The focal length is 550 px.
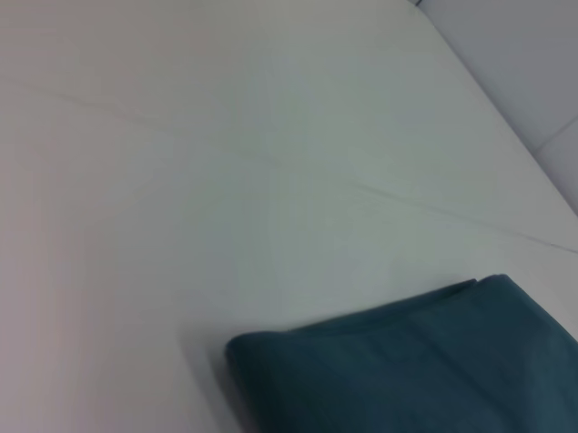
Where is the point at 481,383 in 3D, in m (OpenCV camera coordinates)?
(0.095, 0.083, 0.278)

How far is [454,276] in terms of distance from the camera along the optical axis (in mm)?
421

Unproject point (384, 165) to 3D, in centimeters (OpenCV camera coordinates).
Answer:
(8.2, -4.4, 47.8)

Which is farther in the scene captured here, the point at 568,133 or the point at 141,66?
the point at 568,133

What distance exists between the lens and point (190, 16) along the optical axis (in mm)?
430

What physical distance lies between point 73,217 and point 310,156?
205mm

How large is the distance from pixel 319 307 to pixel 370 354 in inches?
1.62

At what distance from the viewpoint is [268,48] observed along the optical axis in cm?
48.5

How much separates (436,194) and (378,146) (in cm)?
7.1

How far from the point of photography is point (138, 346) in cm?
21.3

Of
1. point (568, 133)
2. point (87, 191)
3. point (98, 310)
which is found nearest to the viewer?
point (98, 310)

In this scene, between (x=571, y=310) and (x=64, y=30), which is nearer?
(x=64, y=30)

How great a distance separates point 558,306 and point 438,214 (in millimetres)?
153

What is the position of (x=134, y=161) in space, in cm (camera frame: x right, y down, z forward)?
(-7.8, -2.8, 28.1)

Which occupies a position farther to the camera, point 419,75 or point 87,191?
point 419,75

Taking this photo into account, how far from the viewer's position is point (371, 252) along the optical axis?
1.210ft

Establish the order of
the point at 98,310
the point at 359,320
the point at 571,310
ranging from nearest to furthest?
the point at 98,310 → the point at 359,320 → the point at 571,310

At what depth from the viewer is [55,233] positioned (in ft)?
0.735

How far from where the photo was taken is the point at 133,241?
0.246 metres

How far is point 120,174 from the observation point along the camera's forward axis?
0.269 meters

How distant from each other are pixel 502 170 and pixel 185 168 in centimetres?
51.4

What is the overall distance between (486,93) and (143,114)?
0.758 metres

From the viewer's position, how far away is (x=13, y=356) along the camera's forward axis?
182mm
